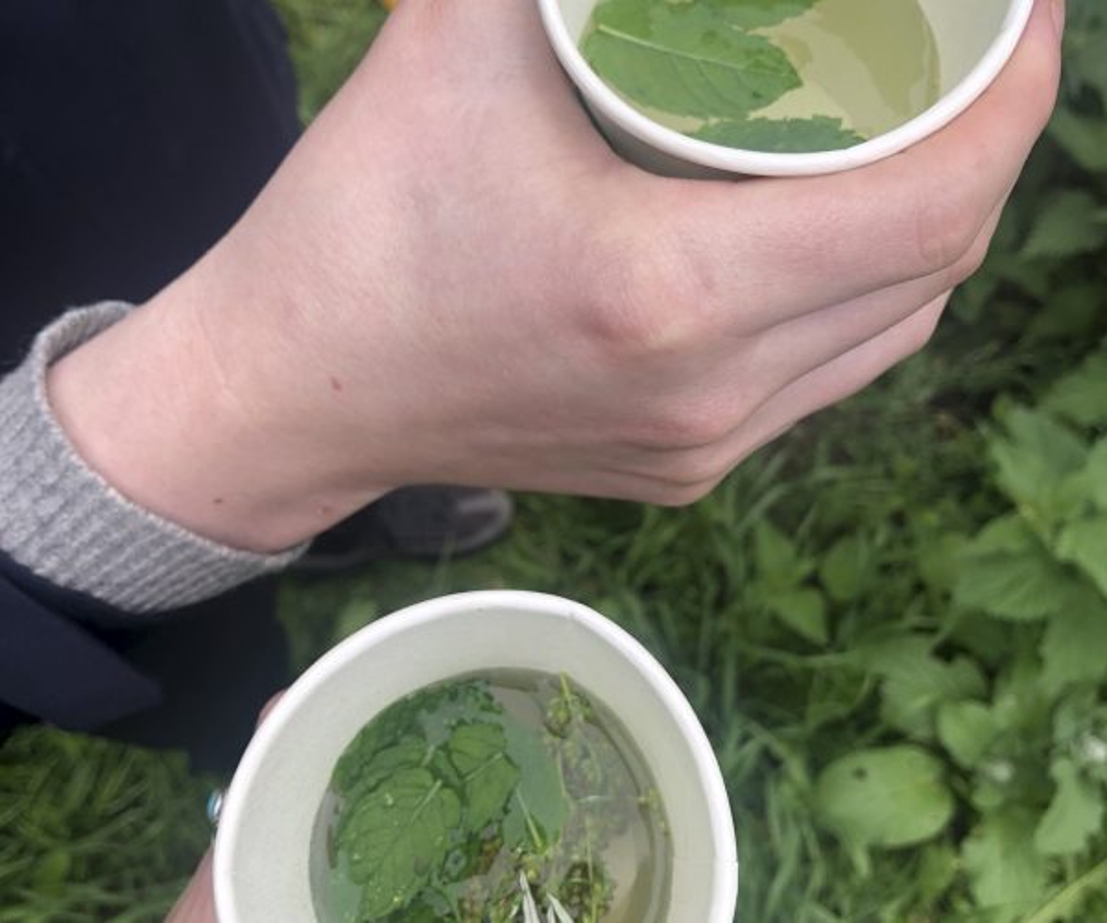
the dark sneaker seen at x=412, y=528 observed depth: 96.2 cm.
